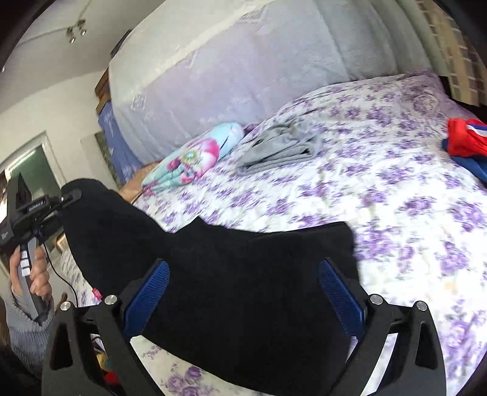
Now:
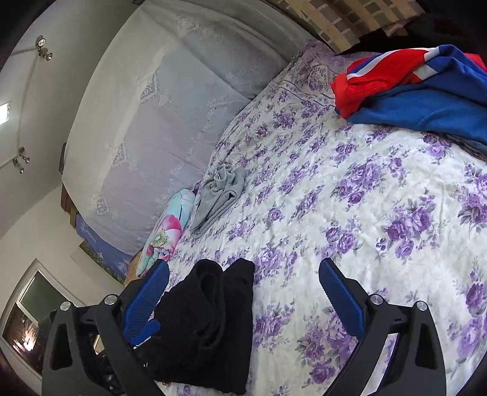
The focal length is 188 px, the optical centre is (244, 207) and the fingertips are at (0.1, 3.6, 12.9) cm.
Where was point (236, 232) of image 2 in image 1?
[313, 191]
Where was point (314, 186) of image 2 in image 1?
[426, 194]
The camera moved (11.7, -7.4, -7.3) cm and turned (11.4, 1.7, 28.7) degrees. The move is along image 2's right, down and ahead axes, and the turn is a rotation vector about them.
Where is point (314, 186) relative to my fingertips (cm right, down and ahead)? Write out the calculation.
Match in image 1: (426, 194)
Lens distortion: too large to triangulate
Depth by eye ≈ 26.5 cm
Right of the camera ≈ 10.5 cm
Down from the camera ≈ -3.0 cm
Offset = (right, down, depth) − fingertips = (10.5, -3.0, 26.5) − (0.1, 3.6, 12.9) = (10.4, -6.6, 13.6) cm
Between the fingers? no
